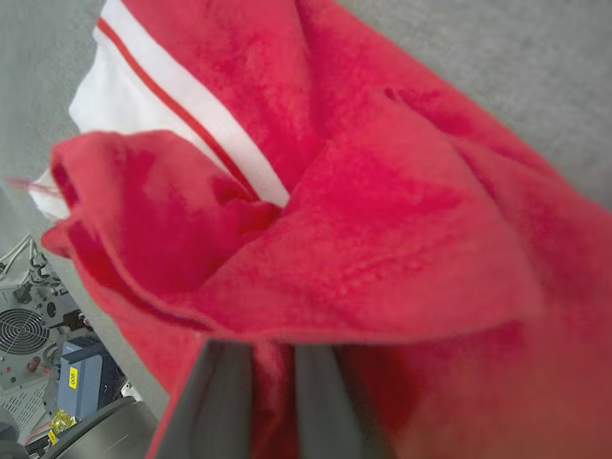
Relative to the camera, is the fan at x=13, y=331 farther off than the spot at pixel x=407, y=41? yes
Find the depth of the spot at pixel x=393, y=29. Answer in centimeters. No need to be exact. 9 centimeters or so.
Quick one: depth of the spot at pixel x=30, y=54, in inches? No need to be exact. Approximately 6 inches.
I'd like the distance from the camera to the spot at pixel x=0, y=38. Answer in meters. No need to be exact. Roughly 0.17 meters.
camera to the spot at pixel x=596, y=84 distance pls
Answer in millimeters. It's roughly 81 millimeters from the lens.
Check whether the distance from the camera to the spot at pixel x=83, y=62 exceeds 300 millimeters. no
